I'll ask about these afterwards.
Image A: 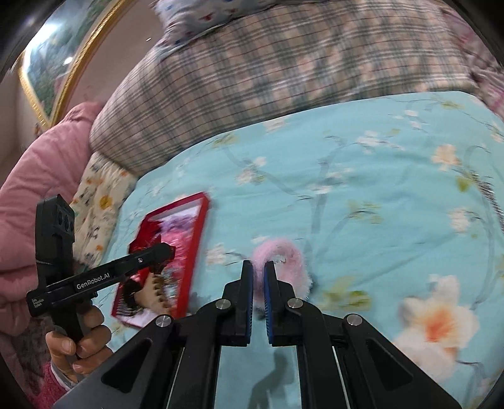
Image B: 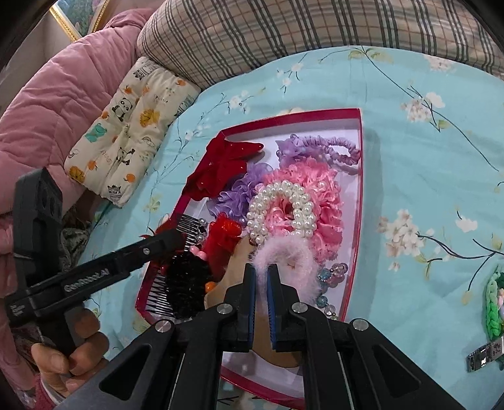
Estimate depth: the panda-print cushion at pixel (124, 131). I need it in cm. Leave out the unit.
46.8

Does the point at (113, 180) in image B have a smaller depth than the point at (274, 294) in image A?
No.

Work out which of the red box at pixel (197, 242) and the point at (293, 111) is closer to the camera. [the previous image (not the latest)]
red box at pixel (197, 242)

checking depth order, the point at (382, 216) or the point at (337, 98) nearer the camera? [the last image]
point at (382, 216)

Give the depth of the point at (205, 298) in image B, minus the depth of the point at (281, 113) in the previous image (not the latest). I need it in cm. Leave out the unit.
-29.7

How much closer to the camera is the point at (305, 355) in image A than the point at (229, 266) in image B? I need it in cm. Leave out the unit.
11.0

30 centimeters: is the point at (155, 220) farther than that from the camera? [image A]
Yes.

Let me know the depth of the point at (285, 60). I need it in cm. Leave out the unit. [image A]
35.4

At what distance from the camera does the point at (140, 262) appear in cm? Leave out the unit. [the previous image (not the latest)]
16.8

